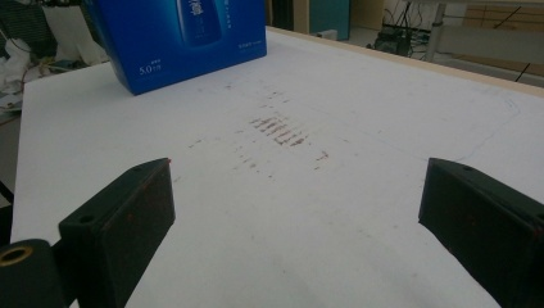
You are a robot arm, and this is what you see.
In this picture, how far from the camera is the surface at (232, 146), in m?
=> 0.295
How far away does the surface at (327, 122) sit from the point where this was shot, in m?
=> 0.318
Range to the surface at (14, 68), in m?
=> 2.157
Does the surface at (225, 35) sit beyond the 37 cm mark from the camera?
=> Yes.
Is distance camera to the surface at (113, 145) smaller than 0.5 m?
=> Yes.
